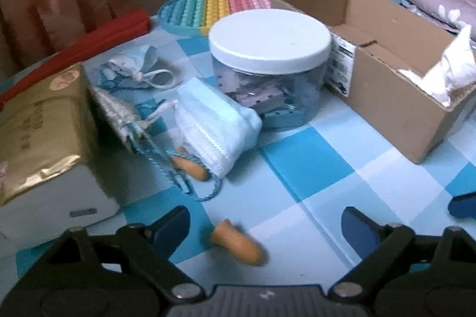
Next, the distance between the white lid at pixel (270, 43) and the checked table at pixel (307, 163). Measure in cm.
9.4
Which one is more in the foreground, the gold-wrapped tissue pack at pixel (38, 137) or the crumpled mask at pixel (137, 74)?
gold-wrapped tissue pack
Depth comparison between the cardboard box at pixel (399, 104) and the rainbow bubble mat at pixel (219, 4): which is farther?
rainbow bubble mat
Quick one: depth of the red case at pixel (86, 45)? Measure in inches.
12.6
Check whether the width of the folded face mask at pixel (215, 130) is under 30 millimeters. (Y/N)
N.
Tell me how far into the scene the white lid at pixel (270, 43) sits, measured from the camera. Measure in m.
0.192
